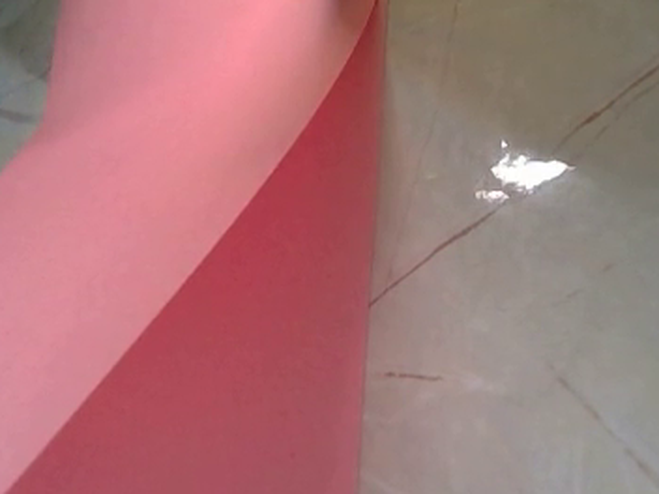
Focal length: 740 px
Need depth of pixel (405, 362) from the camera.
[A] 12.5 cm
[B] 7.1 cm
[B] 7.1 cm

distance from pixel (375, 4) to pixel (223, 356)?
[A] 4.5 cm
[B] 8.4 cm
[A] 4.5 cm

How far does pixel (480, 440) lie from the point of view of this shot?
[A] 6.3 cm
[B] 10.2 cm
[A] 6.3 cm

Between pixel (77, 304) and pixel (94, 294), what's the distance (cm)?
0.6 cm.

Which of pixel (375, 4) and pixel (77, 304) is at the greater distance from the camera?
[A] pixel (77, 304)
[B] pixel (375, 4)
[A] pixel (77, 304)

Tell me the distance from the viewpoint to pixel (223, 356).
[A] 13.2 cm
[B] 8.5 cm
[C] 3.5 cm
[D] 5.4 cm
[B] 8.5 cm

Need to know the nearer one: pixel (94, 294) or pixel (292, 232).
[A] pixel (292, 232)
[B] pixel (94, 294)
[A] pixel (292, 232)

